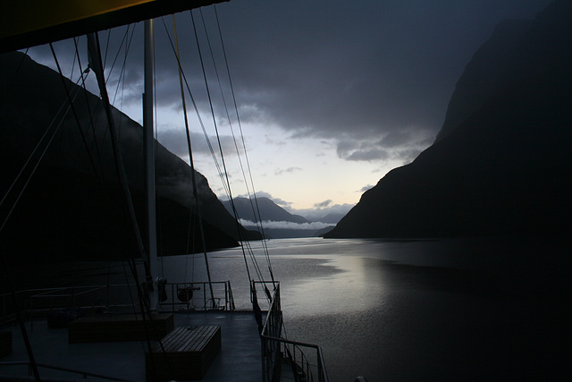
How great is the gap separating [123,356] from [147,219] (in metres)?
3.69

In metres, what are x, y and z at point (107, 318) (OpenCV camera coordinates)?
(-4.46, 3.20, 8.45)

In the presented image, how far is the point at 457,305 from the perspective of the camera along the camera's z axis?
33.5 metres

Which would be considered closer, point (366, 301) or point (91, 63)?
point (91, 63)

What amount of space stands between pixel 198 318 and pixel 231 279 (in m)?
53.6

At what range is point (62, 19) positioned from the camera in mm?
2188

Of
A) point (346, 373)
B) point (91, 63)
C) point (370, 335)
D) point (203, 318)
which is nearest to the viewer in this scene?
point (91, 63)

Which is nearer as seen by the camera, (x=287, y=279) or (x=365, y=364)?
(x=365, y=364)

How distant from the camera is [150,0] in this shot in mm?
2092

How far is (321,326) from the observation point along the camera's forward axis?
87.0ft

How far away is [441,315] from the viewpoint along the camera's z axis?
29312mm

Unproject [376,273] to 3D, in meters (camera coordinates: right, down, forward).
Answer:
(17.05, 15.45, 63.47)

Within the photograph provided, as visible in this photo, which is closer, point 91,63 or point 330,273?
point 91,63

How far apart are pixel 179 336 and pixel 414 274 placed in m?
60.3

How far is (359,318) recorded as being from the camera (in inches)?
1139

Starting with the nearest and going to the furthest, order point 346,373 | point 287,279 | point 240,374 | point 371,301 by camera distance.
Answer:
point 240,374 < point 346,373 < point 371,301 < point 287,279

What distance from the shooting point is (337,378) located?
52.4ft

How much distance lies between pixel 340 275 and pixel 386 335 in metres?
39.9

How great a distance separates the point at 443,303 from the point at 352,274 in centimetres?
3051

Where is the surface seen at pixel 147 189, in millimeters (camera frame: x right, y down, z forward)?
(-4050, -52, 9906)

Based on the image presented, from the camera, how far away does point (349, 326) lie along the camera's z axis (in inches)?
1029

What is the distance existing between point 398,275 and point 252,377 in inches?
2265

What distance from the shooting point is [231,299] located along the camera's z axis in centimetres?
1324
